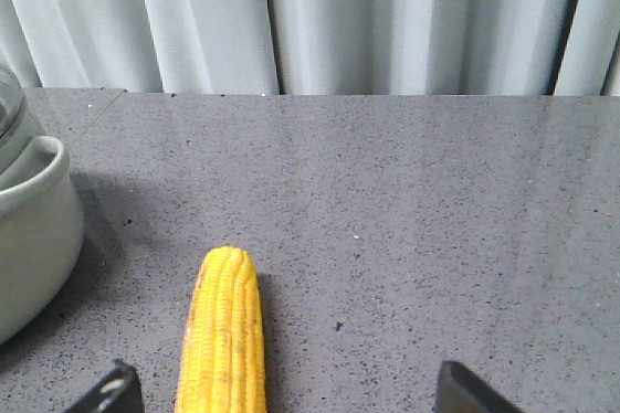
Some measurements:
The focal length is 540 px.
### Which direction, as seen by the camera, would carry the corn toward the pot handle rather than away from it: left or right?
left

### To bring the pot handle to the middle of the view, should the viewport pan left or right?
left

